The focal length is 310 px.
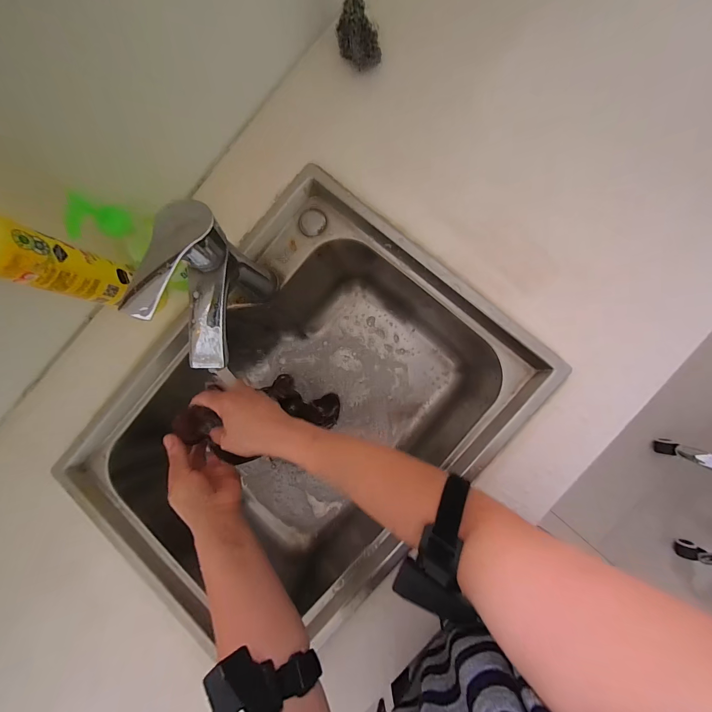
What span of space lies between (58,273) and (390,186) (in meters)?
0.395

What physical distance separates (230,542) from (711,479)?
1453mm

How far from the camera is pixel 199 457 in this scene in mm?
404

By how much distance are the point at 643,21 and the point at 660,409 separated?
4.395ft

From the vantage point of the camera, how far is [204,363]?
1.010ft

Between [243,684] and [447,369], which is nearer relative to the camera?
[243,684]

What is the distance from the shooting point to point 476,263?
396mm

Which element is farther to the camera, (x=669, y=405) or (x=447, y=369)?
(x=669, y=405)

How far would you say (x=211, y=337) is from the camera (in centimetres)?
30.3

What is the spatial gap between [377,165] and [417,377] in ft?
1.177

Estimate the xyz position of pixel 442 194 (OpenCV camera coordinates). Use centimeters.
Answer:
(11.6, -21.7, 41.2)

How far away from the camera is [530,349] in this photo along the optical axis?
37.4 centimetres

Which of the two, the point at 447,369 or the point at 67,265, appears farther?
the point at 447,369

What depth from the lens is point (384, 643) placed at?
0.419 m

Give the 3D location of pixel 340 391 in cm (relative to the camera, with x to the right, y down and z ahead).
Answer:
(-3.2, 7.0, 60.7)

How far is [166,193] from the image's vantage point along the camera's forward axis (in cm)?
53.9

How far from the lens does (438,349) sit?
0.577 metres

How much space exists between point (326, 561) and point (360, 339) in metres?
0.412

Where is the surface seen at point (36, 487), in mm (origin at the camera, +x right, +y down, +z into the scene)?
(-799, 329, 765)

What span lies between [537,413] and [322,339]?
1.287ft

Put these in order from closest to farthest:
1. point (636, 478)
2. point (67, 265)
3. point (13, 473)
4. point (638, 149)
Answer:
point (67, 265), point (638, 149), point (13, 473), point (636, 478)

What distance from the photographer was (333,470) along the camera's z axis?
31.8 centimetres

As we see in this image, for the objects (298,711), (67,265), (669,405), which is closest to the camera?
(298,711)
